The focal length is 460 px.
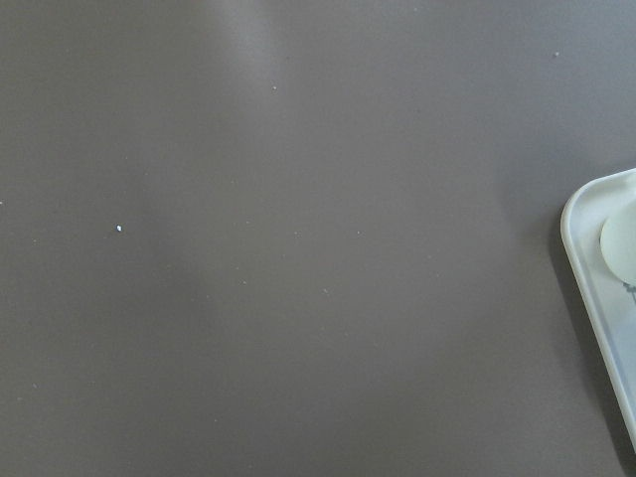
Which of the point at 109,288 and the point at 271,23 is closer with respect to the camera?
the point at 109,288

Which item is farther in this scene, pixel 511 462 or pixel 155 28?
pixel 155 28

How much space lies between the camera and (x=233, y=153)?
30.7cm

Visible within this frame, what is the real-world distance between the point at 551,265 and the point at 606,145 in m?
0.096

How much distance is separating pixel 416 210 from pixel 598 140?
140 millimetres

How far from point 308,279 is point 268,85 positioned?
0.440ft

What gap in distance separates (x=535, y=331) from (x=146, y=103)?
0.298 meters

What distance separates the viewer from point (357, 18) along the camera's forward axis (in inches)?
12.75

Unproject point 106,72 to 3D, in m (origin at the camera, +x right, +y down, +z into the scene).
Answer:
(-0.142, -0.113, 0.309)

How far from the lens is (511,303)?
1.001 ft

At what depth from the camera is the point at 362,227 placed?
0.306m

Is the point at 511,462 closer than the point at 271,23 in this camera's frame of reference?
Yes

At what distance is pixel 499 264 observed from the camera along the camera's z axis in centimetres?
30.8

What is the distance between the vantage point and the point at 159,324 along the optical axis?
291mm

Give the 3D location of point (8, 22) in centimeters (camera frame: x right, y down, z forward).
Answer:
(-21.0, -14.8, 31.0)

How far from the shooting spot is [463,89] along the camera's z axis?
0.322 m

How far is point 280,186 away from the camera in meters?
0.306

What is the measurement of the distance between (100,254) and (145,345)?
64 mm

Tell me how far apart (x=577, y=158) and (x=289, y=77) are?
20.7cm

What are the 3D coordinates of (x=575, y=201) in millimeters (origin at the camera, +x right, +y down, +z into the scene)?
(169, -26, 304)

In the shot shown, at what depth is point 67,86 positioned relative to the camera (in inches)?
12.07
